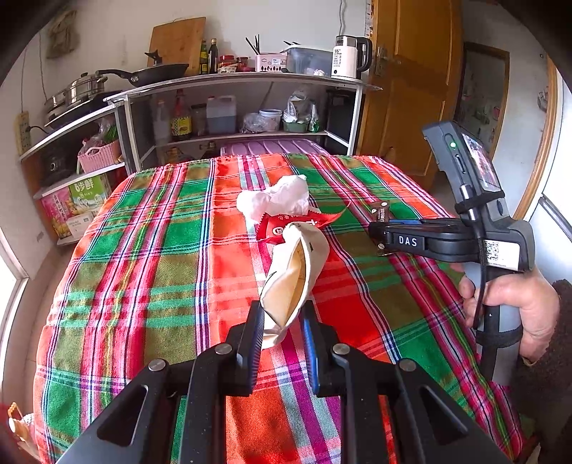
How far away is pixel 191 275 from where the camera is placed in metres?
0.18

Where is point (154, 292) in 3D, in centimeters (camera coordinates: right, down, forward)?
(-11.2, 3.7, 16.5)

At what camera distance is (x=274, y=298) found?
0.11 meters

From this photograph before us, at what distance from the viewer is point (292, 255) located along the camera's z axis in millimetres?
116

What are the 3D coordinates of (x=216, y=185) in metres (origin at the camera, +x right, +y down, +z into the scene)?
(-0.100, -0.097, 0.310)

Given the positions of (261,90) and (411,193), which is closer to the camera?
(411,193)

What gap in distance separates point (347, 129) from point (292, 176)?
3.294ft

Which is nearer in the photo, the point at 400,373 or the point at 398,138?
the point at 400,373

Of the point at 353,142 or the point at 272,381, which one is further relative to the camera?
the point at 353,142

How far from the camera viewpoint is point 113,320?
0.449 feet

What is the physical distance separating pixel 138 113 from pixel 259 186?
89.4 cm

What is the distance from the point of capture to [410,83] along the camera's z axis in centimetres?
82.2

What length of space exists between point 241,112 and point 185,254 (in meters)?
1.18

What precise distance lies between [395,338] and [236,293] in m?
0.13

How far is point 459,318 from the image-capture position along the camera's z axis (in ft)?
0.51

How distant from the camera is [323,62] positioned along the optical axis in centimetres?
77.3

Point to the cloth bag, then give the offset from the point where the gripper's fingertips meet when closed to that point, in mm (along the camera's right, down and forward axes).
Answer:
[294, 275], offset (6, -22, -18)

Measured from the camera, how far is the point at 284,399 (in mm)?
113
